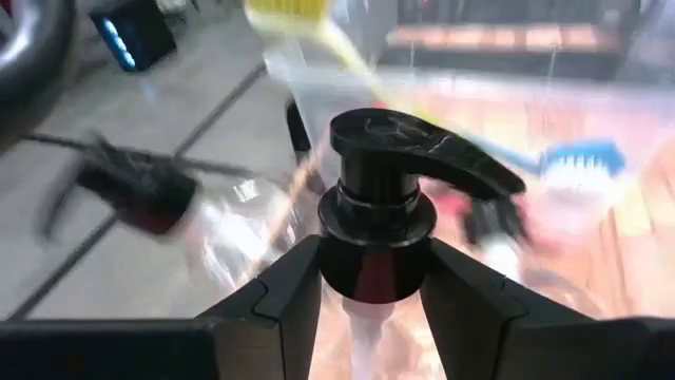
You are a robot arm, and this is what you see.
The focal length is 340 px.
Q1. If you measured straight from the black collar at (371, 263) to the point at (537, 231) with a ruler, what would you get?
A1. 221 mm

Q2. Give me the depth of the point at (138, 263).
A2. 1376 mm

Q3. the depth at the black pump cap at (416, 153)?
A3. 74 mm

